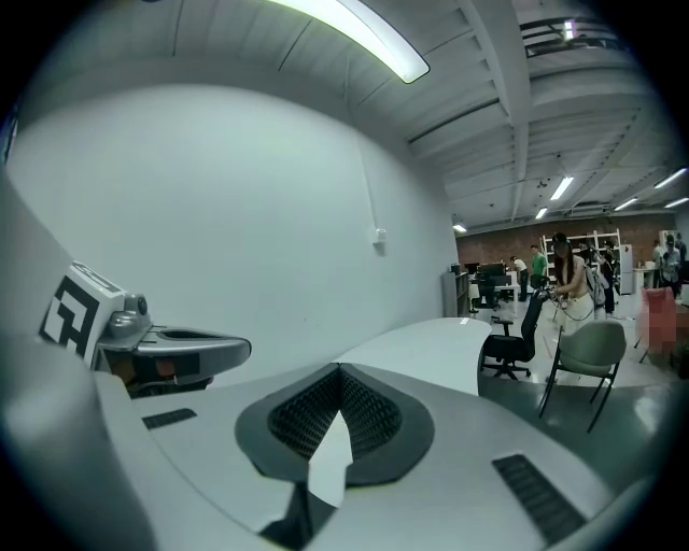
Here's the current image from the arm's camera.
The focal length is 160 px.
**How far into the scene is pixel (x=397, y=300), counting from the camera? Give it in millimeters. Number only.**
1048

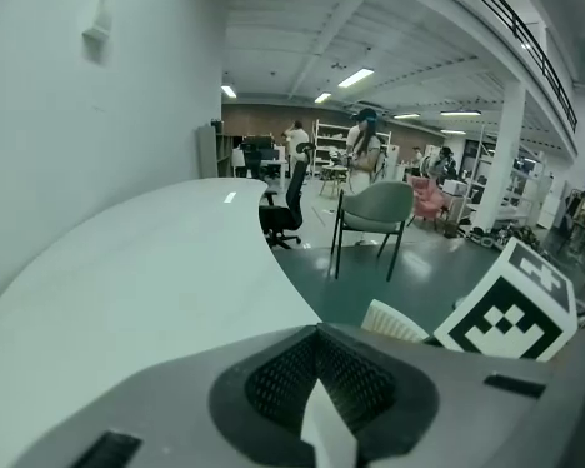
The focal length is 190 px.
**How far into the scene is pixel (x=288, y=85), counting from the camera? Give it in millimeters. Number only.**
4177

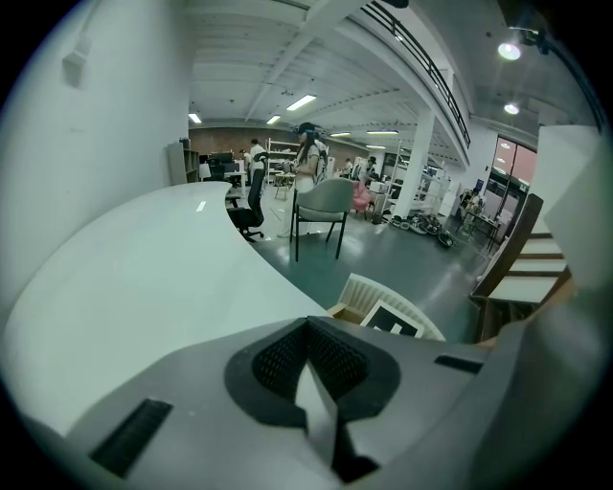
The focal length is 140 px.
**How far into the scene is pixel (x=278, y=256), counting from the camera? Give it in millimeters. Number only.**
1408

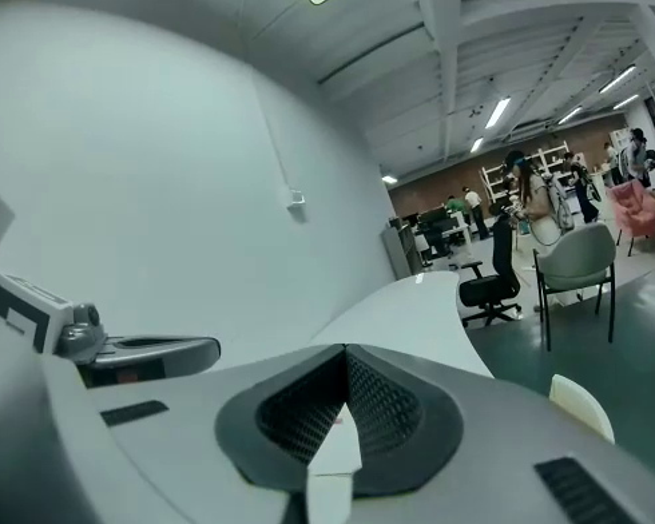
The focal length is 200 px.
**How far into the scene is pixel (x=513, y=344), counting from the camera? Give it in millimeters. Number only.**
1049

